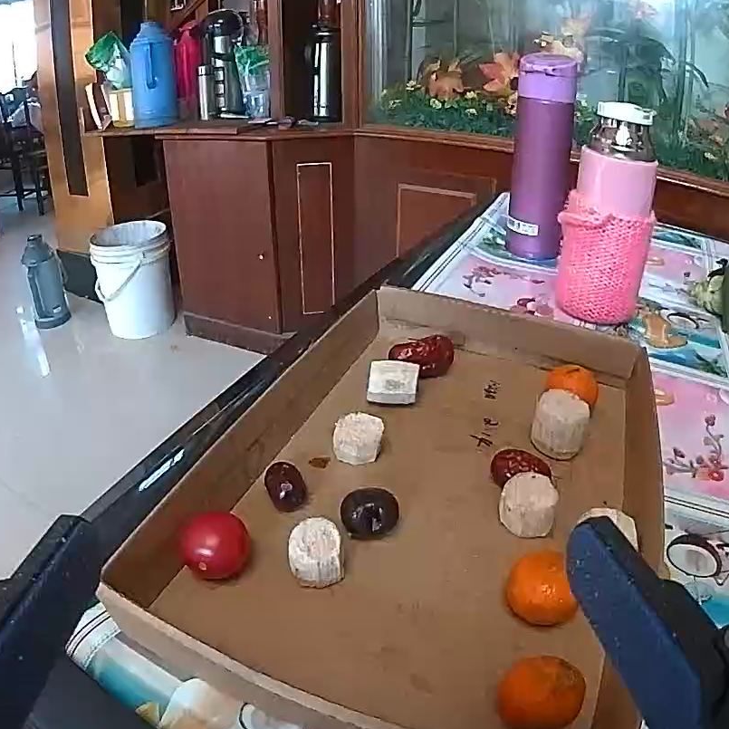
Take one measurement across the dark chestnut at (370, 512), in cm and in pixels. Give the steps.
Real size ≈ 2.7 cm
Edge pixels: (341, 515), (398, 511)
Size in pixels = √((398 − 341)² + (515 − 511)²) = 57 px
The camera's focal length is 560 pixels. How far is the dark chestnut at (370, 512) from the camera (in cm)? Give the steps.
Depth = focal length × real size ÷ size in pixels = 560 × 2.7 ÷ 57 = 26.5 cm
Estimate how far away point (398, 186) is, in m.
1.53
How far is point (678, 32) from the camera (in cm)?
103.8
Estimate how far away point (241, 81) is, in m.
1.66
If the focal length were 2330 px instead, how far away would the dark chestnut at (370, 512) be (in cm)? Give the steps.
Depth = focal length × real size ÷ size in pixels = 2330 × 2.7 ÷ 57 = 110.4 cm
